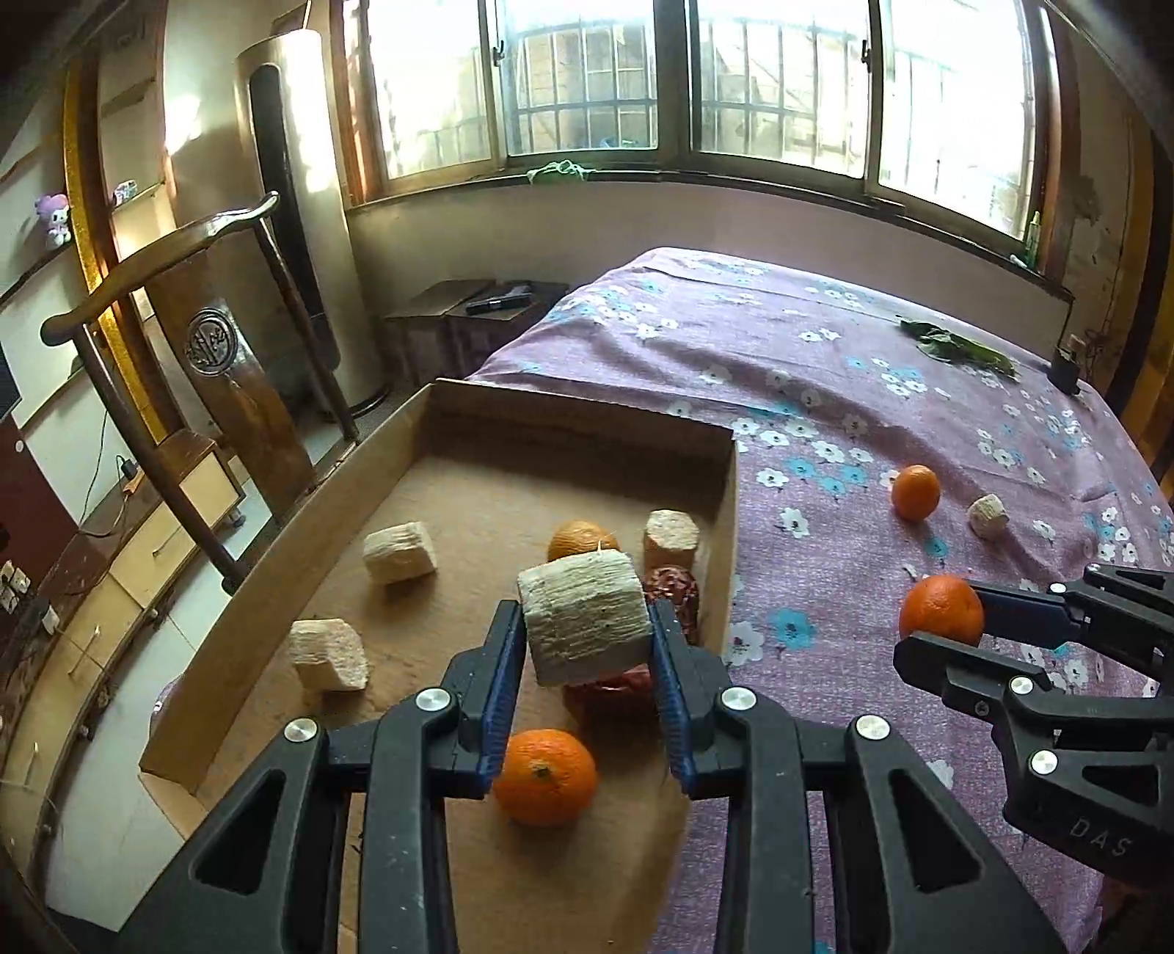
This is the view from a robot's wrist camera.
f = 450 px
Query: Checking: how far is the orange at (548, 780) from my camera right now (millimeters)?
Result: Its depth is about 123mm.
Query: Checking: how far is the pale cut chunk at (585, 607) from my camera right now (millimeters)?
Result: Its depth is about 107mm.
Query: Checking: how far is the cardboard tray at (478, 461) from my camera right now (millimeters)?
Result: Its depth is about 285mm.
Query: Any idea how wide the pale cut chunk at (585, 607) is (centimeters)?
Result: About 3.0cm.
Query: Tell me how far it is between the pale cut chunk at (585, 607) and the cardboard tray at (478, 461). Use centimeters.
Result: Around 19.7cm, point to point.
